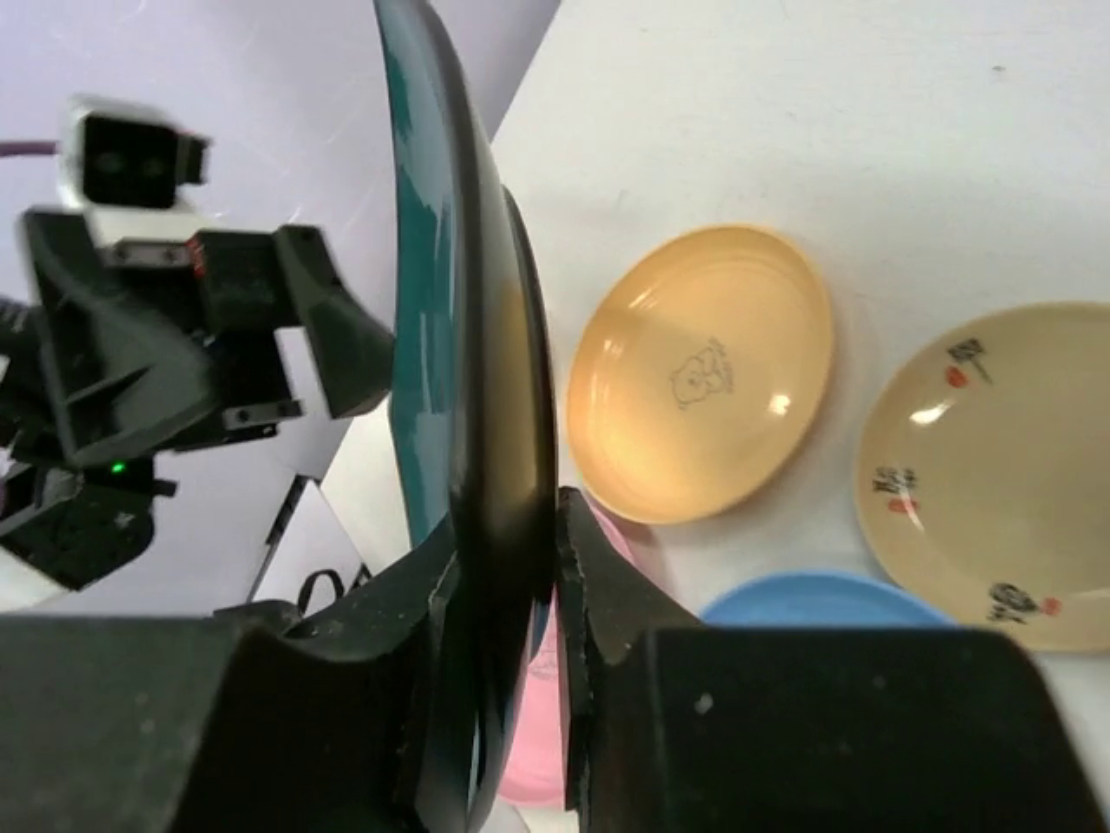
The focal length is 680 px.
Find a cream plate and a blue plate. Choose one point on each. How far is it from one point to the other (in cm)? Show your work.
Cream plate: pixel (703, 360), depth ≈ 44.6 cm
Blue plate: pixel (810, 597), depth ≈ 34.0 cm
Offset in the image plane ≈ 13.3 cm
Depth offset = 44.6 - 34.0 = 10.6 cm
Straight-line distance = √(offset in the image plane² + depth offset²) = √(13.3² + 10.6²) = 17.0 cm
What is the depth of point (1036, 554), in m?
0.287
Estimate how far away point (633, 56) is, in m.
0.611
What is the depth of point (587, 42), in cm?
67.7
